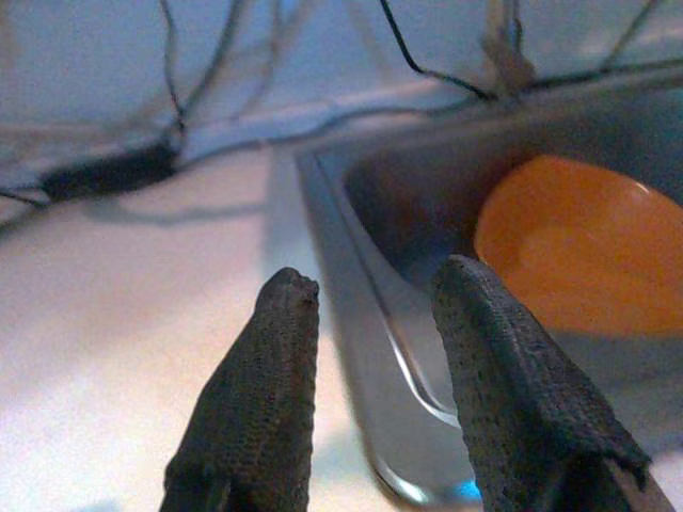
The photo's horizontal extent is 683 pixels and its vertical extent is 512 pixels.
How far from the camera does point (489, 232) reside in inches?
17.79

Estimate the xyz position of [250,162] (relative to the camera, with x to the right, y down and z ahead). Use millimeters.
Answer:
(-107, -102, 467)

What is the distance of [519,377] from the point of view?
0.063m

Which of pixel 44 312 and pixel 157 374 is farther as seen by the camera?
pixel 44 312

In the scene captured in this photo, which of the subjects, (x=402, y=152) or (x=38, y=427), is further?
(x=402, y=152)

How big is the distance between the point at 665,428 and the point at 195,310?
20.6 cm

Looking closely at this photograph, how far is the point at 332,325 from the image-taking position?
0.196m

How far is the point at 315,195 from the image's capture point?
1.150 ft

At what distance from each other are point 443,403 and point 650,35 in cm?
63.4

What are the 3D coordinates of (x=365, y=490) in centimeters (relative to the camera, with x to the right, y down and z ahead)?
(0.5, 7.1, 13.0)

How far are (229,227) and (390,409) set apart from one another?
0.215 metres

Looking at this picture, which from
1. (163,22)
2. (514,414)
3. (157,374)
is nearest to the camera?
(514,414)

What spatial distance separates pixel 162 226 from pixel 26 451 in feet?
0.682

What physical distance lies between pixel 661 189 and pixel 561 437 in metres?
0.591

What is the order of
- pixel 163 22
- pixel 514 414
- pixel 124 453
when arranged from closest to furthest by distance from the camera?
pixel 514 414, pixel 124 453, pixel 163 22

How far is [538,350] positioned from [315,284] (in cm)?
5.1

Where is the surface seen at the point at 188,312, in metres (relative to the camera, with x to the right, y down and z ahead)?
(-0.086, 0.030, 0.231)

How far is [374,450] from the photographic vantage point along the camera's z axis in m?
0.136

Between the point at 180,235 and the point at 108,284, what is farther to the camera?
the point at 180,235

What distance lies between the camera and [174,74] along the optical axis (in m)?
0.458

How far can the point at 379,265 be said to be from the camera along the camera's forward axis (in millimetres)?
240

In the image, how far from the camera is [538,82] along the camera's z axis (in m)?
0.547

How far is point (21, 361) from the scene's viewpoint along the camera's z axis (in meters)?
0.217
